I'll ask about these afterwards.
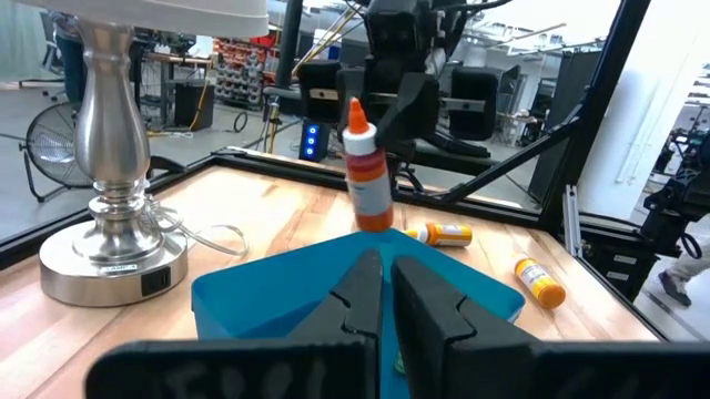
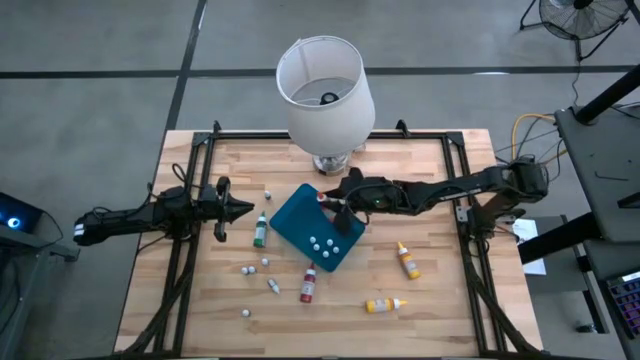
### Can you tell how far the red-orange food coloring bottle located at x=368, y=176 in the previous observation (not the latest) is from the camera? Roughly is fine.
Approx. 10 in

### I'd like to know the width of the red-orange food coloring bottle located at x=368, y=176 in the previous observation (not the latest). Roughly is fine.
Approx. 1 in

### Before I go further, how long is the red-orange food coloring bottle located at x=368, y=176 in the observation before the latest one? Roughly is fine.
Approx. 4 in

